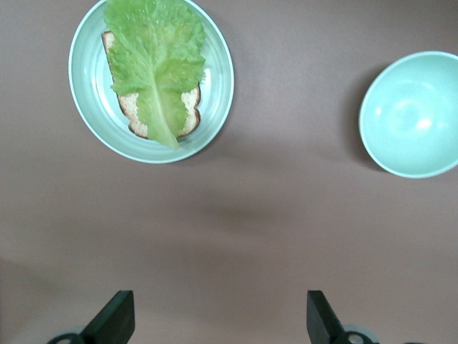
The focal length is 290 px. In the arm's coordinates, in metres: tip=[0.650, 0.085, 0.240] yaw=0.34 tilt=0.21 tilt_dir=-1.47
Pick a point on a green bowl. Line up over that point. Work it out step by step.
Green bowl: pixel (420, 115)
Spot straight below the gripper: (241, 179)
Gap right in the image ≈ 0.222 m
Gap up in the image ≈ 0.082 m
Image right, in the arm's axes = (cos(yaw), sin(yaw)) = (cos(0.34), sin(0.34)) = (0.943, 0.333)
Image up, in the arm's axes = (-sin(yaw), cos(yaw)) = (-0.333, 0.943)
Move = gap right × image right + gap up × image up = 0.222 × (0.943, 0.333) + 0.082 × (-0.333, 0.943) = (0.182, 0.151) m
New position = tip + move = (0.650, 0.085) + (0.182, 0.151) = (0.832, 0.236) m
Length of the move = √(0.182² + 0.151²) = 0.236 m
Lined up before the move (within 0.02 m)? 0.236 ≥ 0.02, so no
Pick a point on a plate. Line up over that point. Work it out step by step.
Plate: pixel (89, 75)
Spot straight below the gripper: (241, 179)
Gap right in the image ≈ -0.185 m
Gap up in the image ≈ 0.137 m
Image right, in the arm's axes = (cos(yaw), sin(yaw)) = (cos(0.34), sin(0.34)) = (0.943, 0.333)
Image up, in the arm's axes = (-sin(yaw), cos(yaw)) = (-0.333, 0.943)
Move = gap right × image right + gap up × image up = -0.185 × (0.943, 0.333) + 0.137 × (-0.333, 0.943) = (-0.220, 0.068) m
New position = tip + move = (0.650, 0.085) + (-0.220, 0.068) = (0.430, 0.153) m
Length of the move = √((-0.220)² + 0.068²) = 0.230 m
Lined up before the move (within 0.02 m)? 0.230 ≥ 0.02, so no
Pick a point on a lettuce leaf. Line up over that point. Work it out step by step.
Lettuce leaf: pixel (157, 61)
Spot straight below the gripper: (241, 179)
Gap right in the image ≈ -0.092 m
Gap up in the image ≈ 0.148 m
Image right, in the arm's axes = (cos(yaw), sin(yaw)) = (cos(0.34), sin(0.34)) = (0.943, 0.333)
Image up, in the arm's axes = (-sin(yaw), cos(yaw)) = (-0.333, 0.943)
Move = gap right × image right + gap up × image up = -0.092 × (0.943, 0.333) + 0.148 × (-0.333, 0.943) = (-0.136, 0.109) m
New position = tip + move = (0.650, 0.085) + (-0.136, 0.109) = (0.514, 0.194) m
Length of the move = √((-0.136)² + 0.109²) = 0.174 m
Lined up before the move (within 0.02 m)? 0.174 ≥ 0.02, so no
